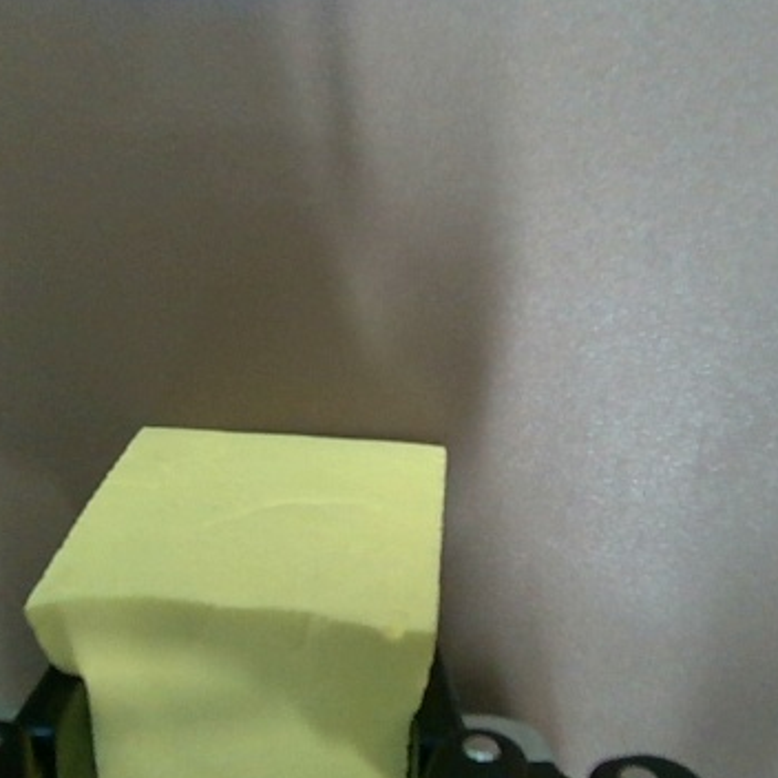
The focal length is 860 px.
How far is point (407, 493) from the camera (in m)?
0.15
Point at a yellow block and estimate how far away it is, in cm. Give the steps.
Pixel: (242, 591)
Endpoints: (49, 656), (426, 677)
Size in the image = sqrt((426 - 49)^2 + (677 - 656)^2) = 378 px
Real size ≈ 5.7 cm
Depth = focal length * real size / size in the image = 860 * 5.7 / 378 = 13.0 cm
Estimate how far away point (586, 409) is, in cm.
16.6
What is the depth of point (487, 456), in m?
0.17
